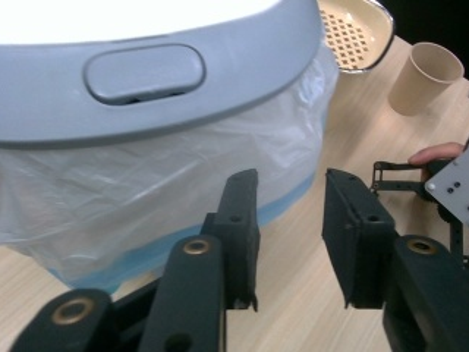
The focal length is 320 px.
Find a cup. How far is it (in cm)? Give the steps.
Location: (419, 84)
Edge pixels: (406, 61), (436, 96)
Span in pixels = √((436 - 406)² + (96 - 61)²) = 46 px
Actual span ≈ 6.0 cm
Distance from the camera = focal length × actual span / span in pixels = 320 × 6.0 / 46 = 41.7 cm
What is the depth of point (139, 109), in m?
0.112
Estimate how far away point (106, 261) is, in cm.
15.4
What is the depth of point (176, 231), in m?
0.157
